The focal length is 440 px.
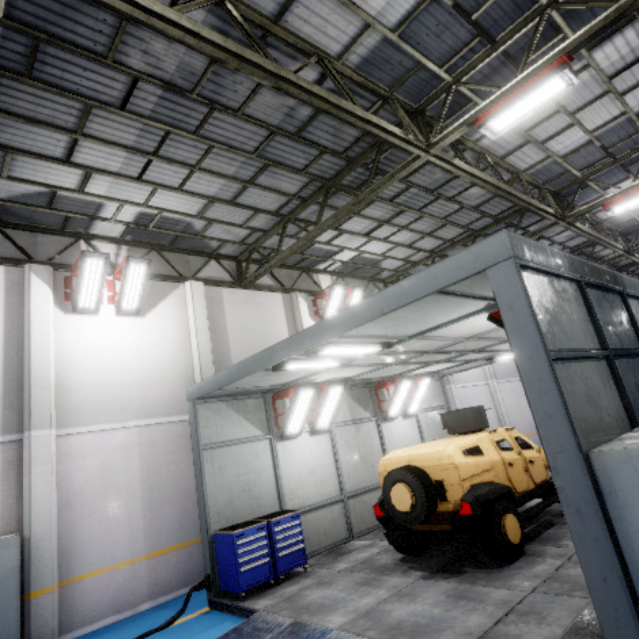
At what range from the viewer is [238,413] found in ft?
34.7

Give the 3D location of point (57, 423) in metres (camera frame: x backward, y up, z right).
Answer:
(-9.79, -2.31, -5.85)

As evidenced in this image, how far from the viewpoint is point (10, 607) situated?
7.87 metres

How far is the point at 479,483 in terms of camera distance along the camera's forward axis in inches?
315

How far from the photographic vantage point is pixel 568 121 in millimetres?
10849

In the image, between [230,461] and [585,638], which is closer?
[585,638]

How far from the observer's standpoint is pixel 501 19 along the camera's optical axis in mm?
7581

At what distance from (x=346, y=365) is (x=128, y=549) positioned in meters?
6.43

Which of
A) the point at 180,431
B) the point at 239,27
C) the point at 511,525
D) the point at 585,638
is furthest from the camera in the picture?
the point at 180,431

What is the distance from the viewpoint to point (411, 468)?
803 cm

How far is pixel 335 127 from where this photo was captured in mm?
9437

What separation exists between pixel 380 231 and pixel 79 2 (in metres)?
10.5

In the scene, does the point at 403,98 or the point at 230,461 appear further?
the point at 230,461

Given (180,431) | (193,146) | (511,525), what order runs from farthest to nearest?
1. (180,431)
2. (193,146)
3. (511,525)

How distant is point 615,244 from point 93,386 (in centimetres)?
1963

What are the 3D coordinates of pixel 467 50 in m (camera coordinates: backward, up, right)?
(-8.10, 5.07, 2.78)

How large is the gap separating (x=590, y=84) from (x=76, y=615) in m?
15.8

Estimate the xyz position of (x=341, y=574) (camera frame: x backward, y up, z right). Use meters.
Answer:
(-8.74, -5.06, 0.45)

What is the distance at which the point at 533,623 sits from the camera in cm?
533

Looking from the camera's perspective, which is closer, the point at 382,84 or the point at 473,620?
the point at 473,620

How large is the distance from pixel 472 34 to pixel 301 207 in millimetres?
5773

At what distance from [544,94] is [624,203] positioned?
731 centimetres

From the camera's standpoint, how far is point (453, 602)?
6.37m
